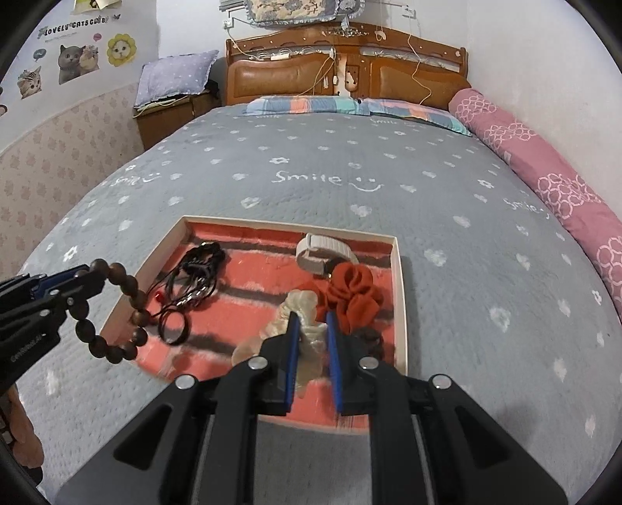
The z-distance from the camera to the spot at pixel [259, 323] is twenty-five centimetres.
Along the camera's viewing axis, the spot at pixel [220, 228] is thirty-five centimetres out.
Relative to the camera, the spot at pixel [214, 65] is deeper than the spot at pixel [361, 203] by eighty-six centimetres.
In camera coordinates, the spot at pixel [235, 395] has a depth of six centimetres.
